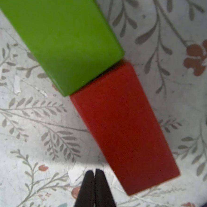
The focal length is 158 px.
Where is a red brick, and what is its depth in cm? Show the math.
Location: (123, 127)
Edge pixels: (98, 77), (160, 183)
Apparent size = sqrt((160 - 98)^2 + (183 - 77)^2) = 123 px
Real size ≈ 5.8 cm
Distance from the camera = focal length * real size / apparent size = 158 * 5.8 / 123 = 7.5 cm
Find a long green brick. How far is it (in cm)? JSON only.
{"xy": [53, 20], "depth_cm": 5.5}
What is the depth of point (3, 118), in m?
0.100
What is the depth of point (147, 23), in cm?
8.2
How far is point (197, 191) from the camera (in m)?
0.113
